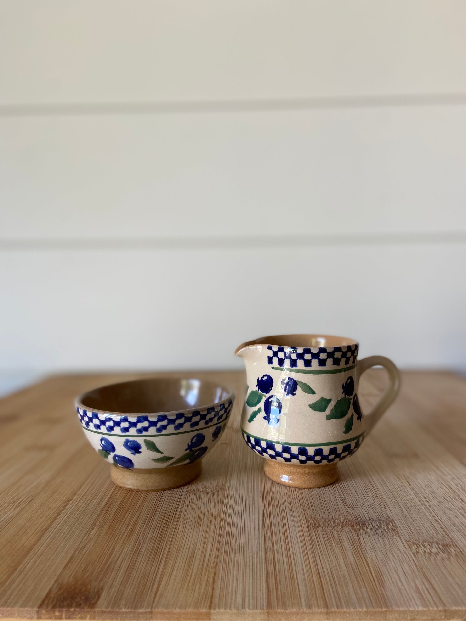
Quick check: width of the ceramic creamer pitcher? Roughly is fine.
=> 10 centimeters
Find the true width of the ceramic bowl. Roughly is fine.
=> 9 centimeters
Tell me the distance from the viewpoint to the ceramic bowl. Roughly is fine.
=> 35 centimeters
